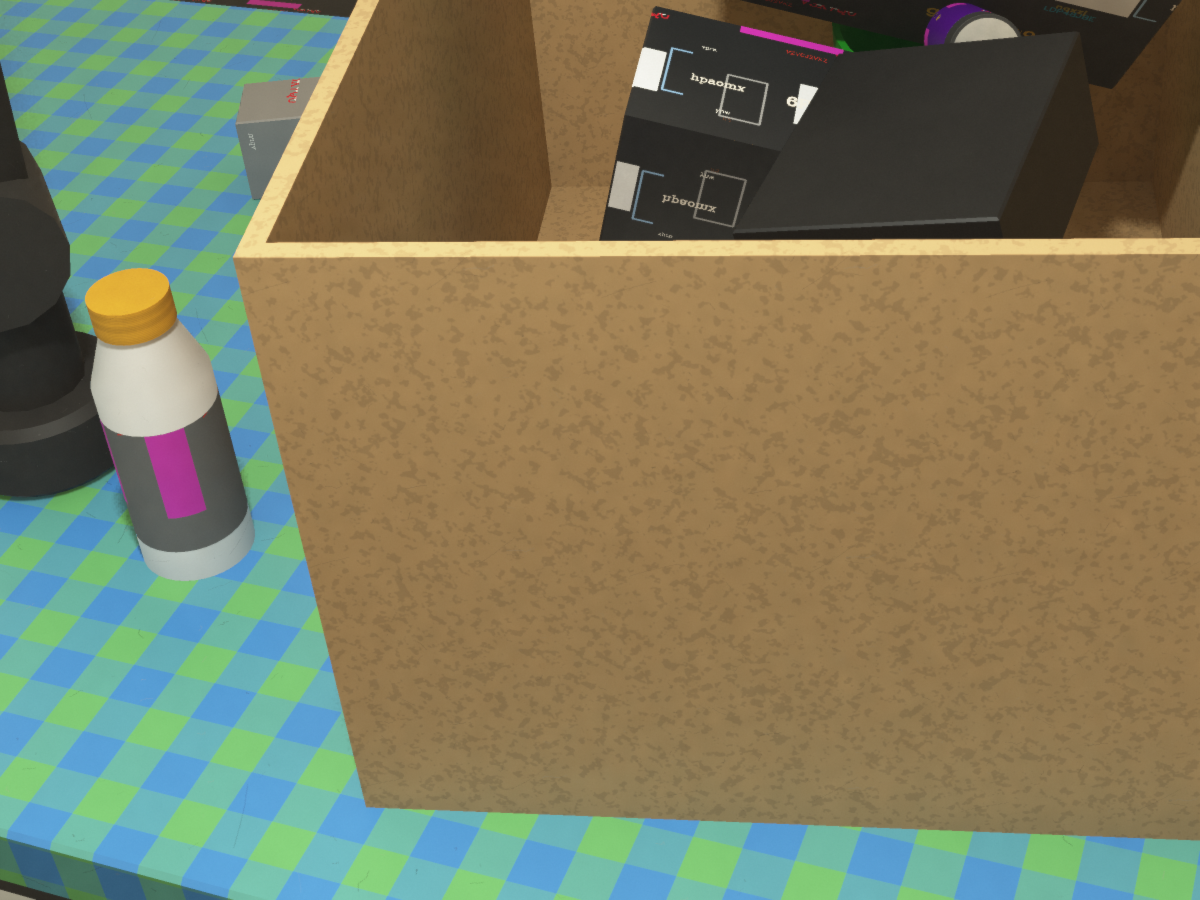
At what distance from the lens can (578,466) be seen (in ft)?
1.775

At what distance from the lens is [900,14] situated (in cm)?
72.1

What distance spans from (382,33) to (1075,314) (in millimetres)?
259

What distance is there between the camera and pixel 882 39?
799mm

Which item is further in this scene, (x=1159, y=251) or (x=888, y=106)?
(x=888, y=106)

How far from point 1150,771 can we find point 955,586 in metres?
0.097

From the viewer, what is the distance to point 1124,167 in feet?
2.955

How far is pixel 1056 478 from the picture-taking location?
1.715 ft

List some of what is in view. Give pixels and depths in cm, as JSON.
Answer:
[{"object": "bottle", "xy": [166, 430], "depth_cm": 70.0}]

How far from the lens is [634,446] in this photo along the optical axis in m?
0.534

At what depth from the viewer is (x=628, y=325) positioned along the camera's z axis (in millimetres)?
508

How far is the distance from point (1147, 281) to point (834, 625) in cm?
14.5

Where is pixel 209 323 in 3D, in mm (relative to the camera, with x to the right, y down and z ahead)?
(-179, -58, 883)

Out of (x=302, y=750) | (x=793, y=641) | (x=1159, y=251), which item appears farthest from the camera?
(x=302, y=750)

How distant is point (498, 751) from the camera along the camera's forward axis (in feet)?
2.038

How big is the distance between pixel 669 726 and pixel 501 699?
0.175 feet

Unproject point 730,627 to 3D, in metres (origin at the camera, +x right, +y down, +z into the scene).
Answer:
(0.039, 0.053, 0.573)

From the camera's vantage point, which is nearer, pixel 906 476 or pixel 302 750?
pixel 906 476
